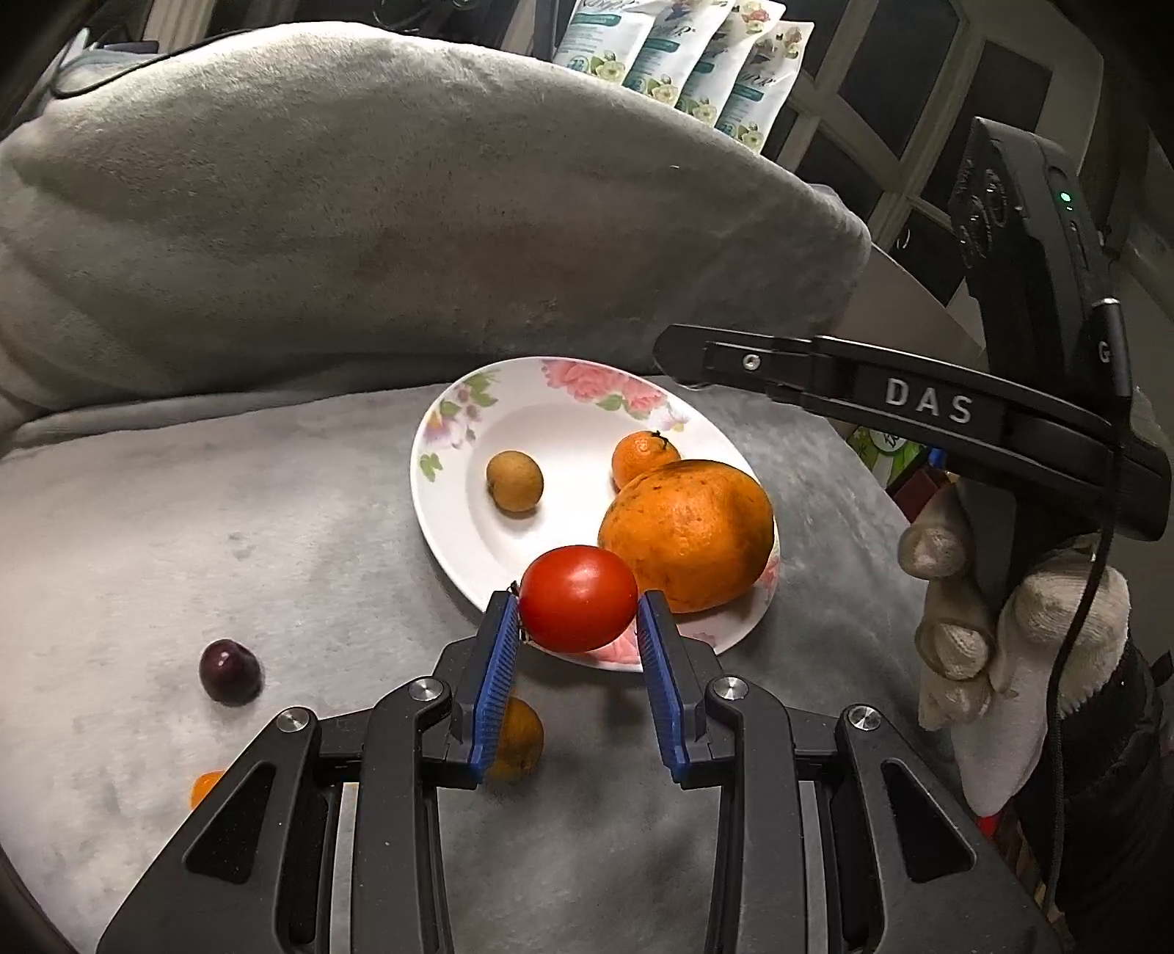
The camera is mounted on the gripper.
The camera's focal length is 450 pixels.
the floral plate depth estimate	186 mm
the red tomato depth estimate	113 mm
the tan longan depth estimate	195 mm
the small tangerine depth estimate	220 mm
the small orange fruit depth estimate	124 mm
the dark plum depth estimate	106 mm
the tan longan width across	26 mm
